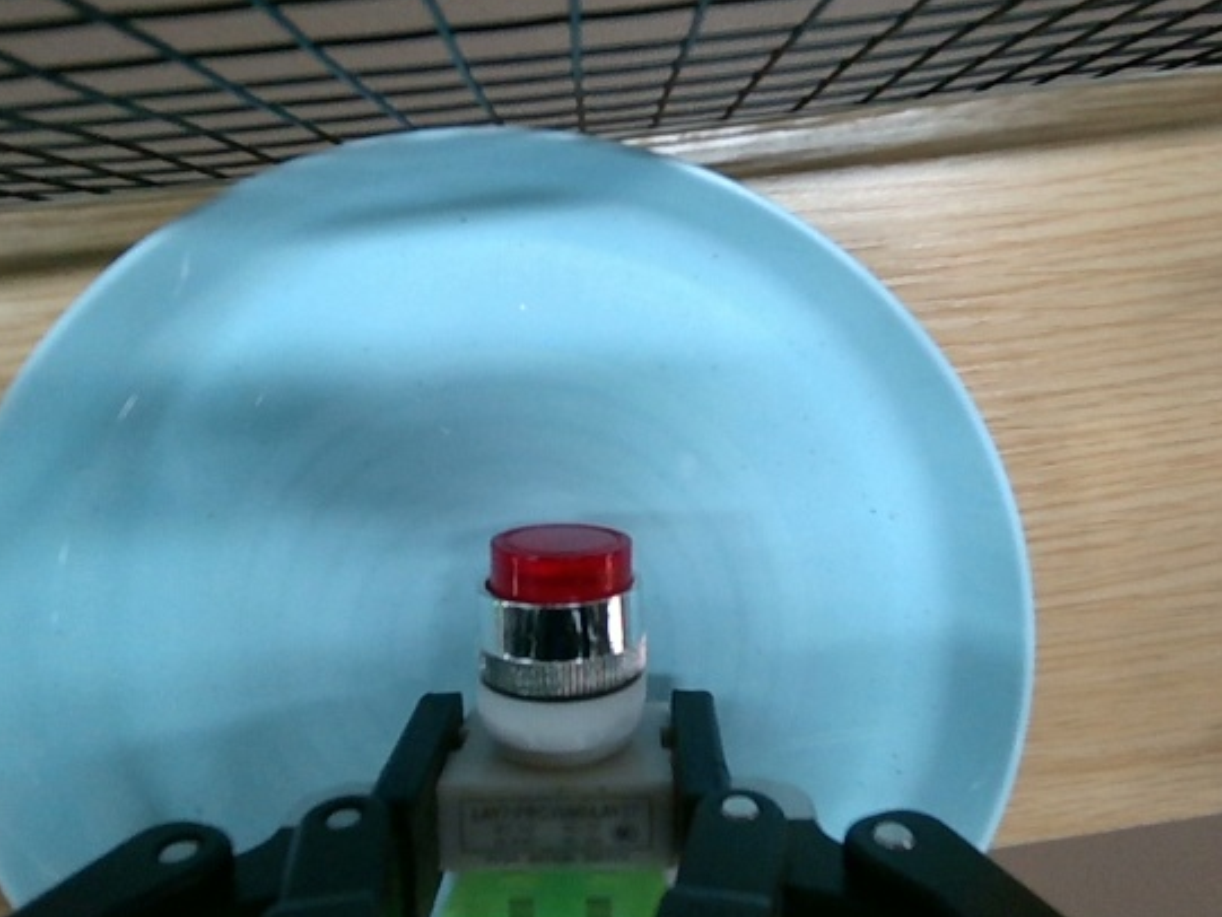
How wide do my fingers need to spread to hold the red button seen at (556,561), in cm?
Approximately 2.3 centimetres
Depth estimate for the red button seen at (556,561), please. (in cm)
Approximately 13.8 centimetres
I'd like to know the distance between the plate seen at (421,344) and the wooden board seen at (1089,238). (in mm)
Approximately 121 millimetres
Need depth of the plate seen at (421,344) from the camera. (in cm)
Approximately 15.0 centimetres
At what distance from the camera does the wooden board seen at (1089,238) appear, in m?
Approximately 0.158 metres
